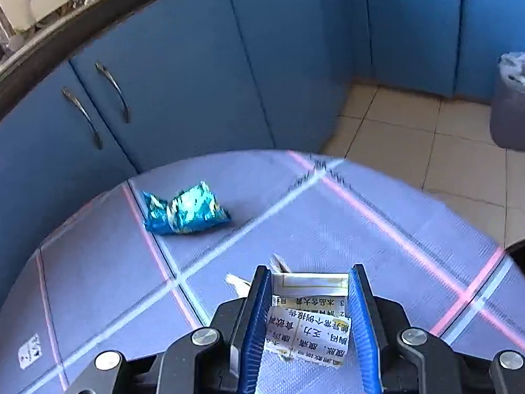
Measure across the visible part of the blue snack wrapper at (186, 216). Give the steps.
True size ~ 3.9 cm
Edge pixels: (182, 190), (190, 234)
Apparent size = sqrt((190 - 182)**2 + (234 - 190)**2) = 45 px
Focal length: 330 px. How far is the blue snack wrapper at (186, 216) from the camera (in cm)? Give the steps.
Depth = focal length * true size / apparent size = 330 * 3.9 / 45 = 28.6 cm
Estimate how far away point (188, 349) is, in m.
0.07
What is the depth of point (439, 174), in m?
1.06
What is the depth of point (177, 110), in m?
0.54
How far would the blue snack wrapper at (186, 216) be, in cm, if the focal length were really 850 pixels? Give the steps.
Depth = focal length * true size / apparent size = 850 * 3.9 / 45 = 73.7 cm
